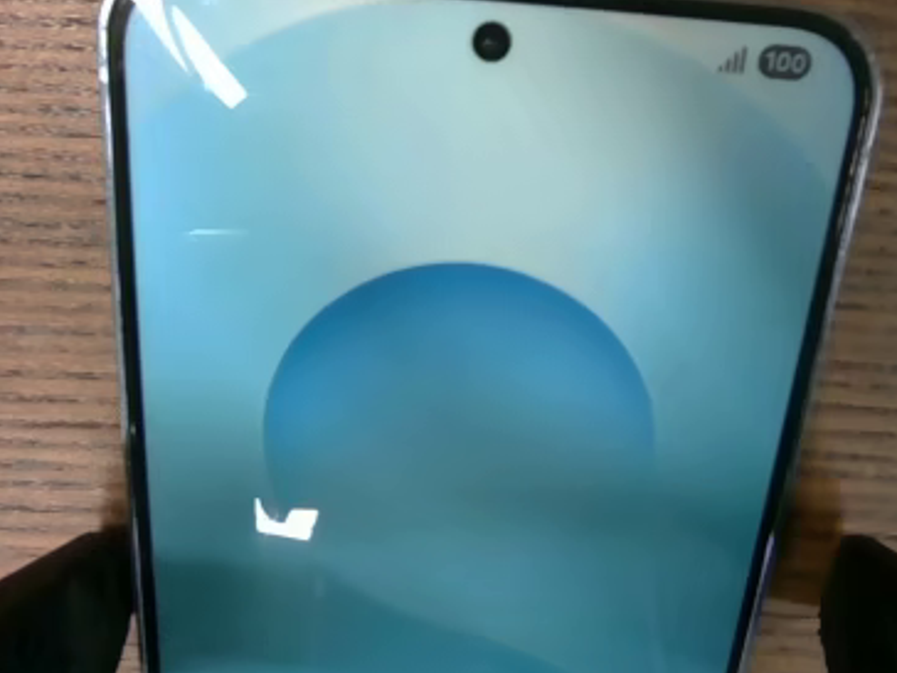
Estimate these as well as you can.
1. Q: in the tool frame, how should the end effector translate to align with the phone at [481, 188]?
(A) right by 0.0 cm; down by 4.7 cm
(B) right by 0.0 cm; up by 4.7 cm
(B) right by 0.0 cm; up by 4.7 cm
